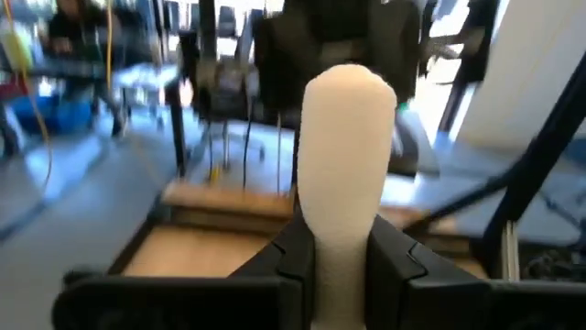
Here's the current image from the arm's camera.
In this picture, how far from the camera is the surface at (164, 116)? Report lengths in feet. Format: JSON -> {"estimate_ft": 10.6}
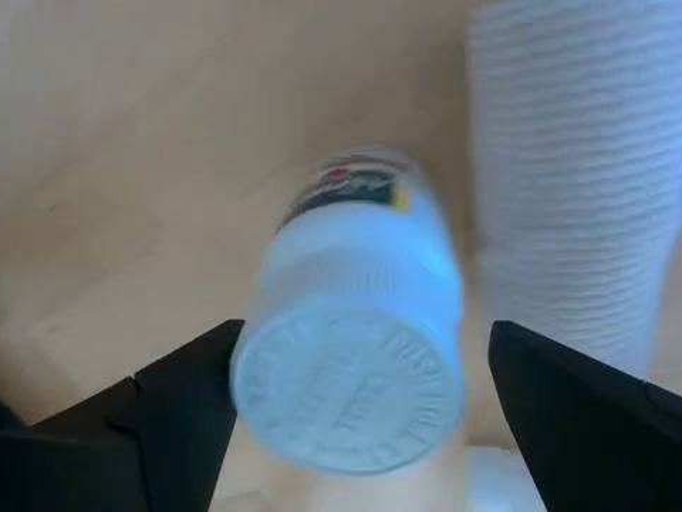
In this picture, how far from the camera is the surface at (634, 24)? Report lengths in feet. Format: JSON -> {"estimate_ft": 0.3}
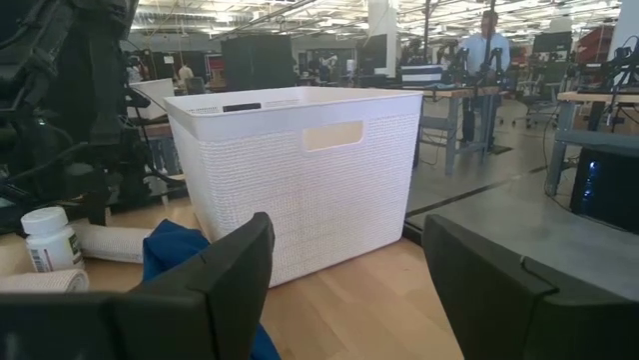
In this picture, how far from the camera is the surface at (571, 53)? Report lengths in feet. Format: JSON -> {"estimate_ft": 12.2}
